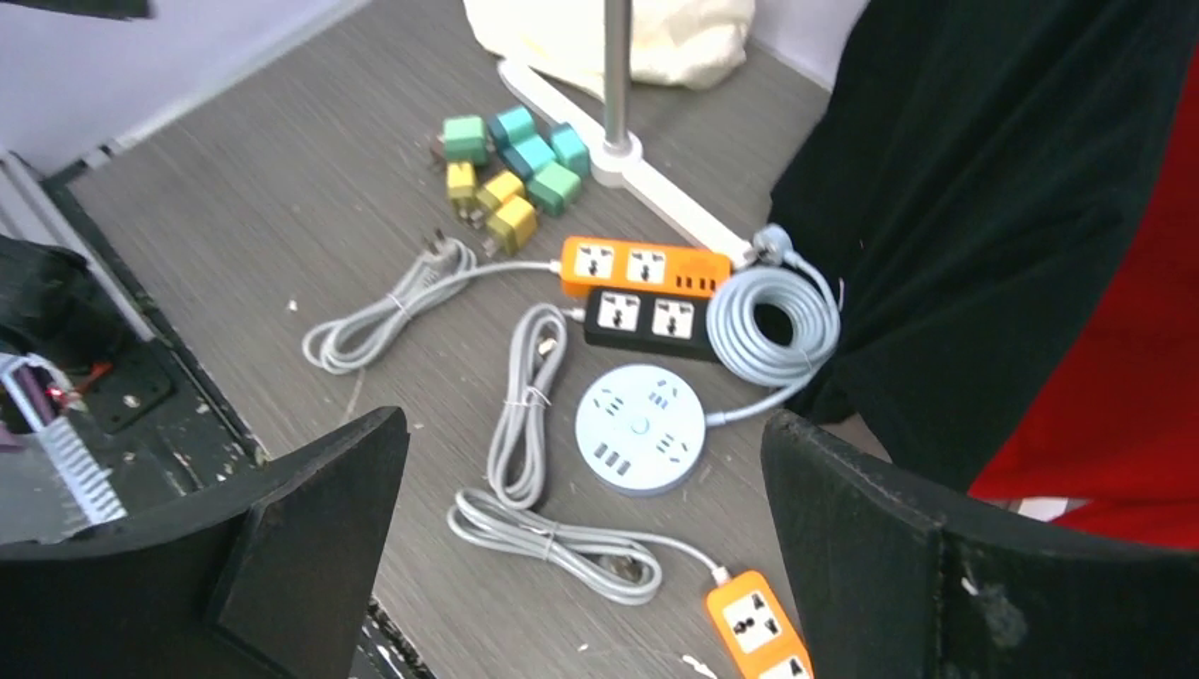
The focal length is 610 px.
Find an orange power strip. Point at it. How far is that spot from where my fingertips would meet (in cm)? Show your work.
Where the fingertips would meet: at (579, 421), depth ≈ 14.9 cm
Orange power strip: at (622, 265), depth ≈ 57.6 cm
Ahead = object depth − fingertip depth = 57.6 − 14.9 = 42.7 cm
Right of the fingertips ≈ 3.2 cm
Down from the fingertips ≈ -9.5 cm
Total distance = √(ahead² + right² + down²) = √(42.7² + 3.2² + (-9.5)²) = 43.9 cm
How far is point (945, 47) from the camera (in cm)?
36.8
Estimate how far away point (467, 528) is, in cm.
47.2
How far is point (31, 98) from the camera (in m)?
0.685
